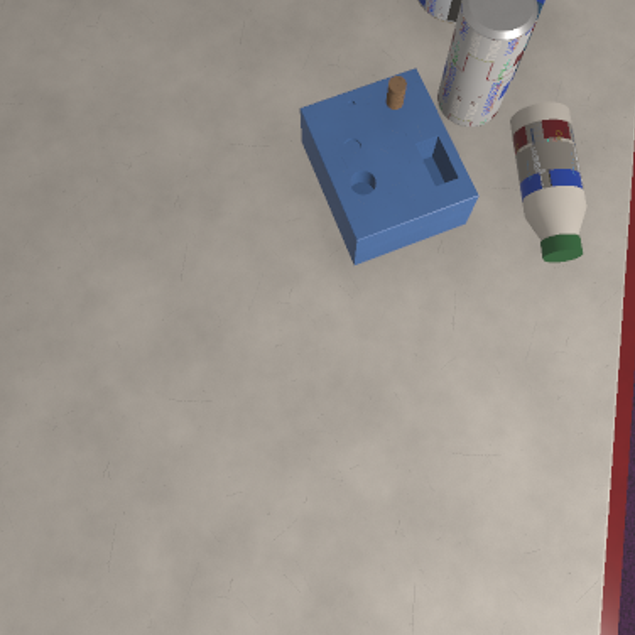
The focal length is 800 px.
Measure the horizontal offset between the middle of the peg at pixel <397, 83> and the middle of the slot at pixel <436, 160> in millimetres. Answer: 58 mm.
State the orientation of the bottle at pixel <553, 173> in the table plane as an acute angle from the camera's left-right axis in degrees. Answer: 87 degrees.
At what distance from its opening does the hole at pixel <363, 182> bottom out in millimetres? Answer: 21 mm.
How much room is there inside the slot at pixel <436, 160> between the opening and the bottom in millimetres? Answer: 36 mm.
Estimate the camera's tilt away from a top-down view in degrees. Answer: 14 degrees.
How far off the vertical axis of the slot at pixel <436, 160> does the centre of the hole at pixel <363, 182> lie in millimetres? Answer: 58 mm.
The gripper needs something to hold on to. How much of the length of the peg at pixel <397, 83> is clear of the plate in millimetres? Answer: 27 mm.
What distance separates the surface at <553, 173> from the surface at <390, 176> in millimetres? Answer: 125 mm.
